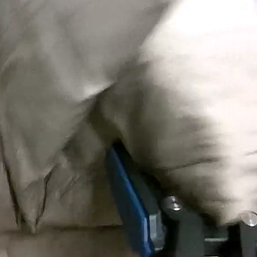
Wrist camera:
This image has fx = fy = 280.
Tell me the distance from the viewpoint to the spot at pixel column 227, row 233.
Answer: About 7.9 centimeters.
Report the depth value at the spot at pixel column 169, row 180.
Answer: About 10.0 centimeters.
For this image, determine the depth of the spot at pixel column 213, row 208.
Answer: About 8.4 centimeters.
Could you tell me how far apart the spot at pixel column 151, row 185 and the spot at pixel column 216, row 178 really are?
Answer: About 2.3 centimeters.
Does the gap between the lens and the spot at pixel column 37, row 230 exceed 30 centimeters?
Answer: No.
